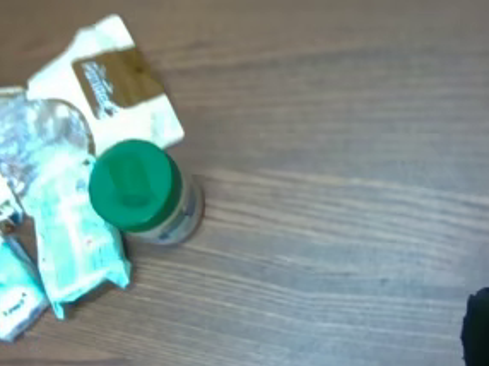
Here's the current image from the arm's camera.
How far is the green-lidded jar located at (146,195) from where the picture was taken? Tell me briefly.
The green-lidded jar located at (146,195) lies at roughly 39.4 cm from the camera.

What would a ruler say the green-lidded jar located at (146,195) is, lengthwise? Tell me briefly.
From one end to the other, the green-lidded jar located at (146,195) is roughly 9.6 cm.

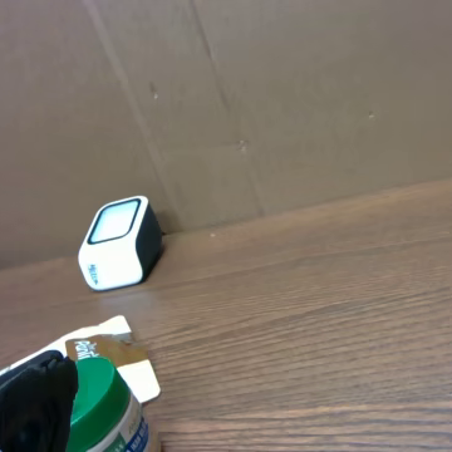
How far is the green-lidded jar located at (108,425) from where the picture was taken? Tell me briefly.
The green-lidded jar located at (108,425) lies at roughly 25.4 cm from the camera.

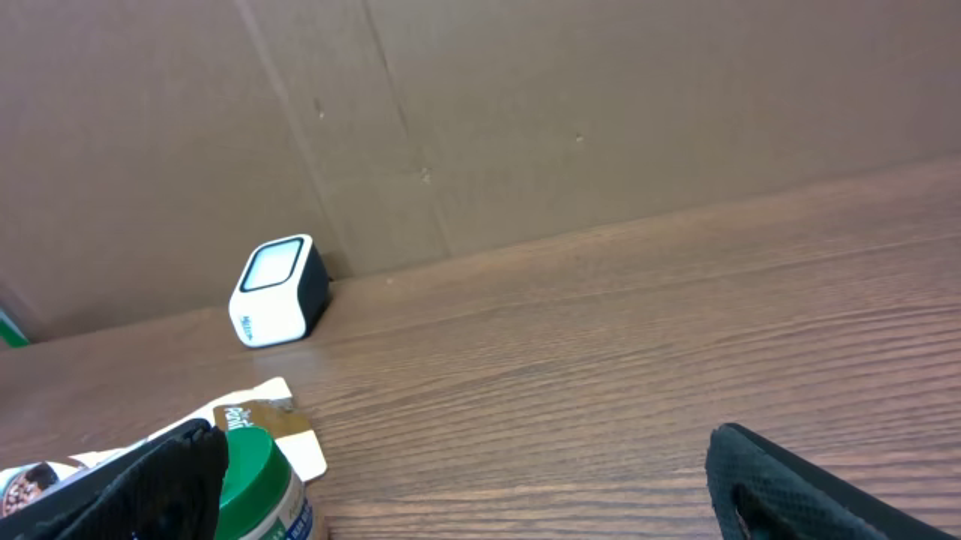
How far is the green-lidded jar located at (265,507) from where the picture was taken? Tell me briefly.
The green-lidded jar located at (265,507) lies at roughly 25.3 cm from the camera.

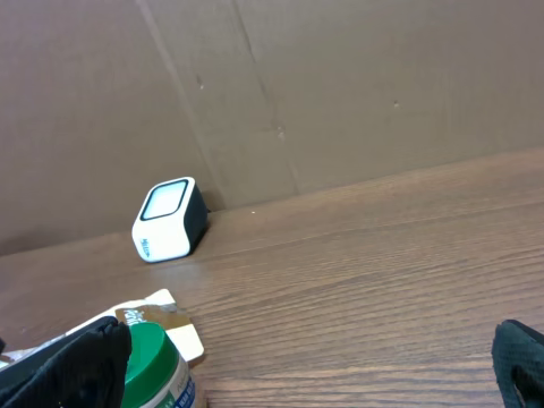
How far is the green-lidded jar located at (159,383) from where the picture was taken? Tell me briefly.
The green-lidded jar located at (159,383) lies at roughly 25.3 cm from the camera.

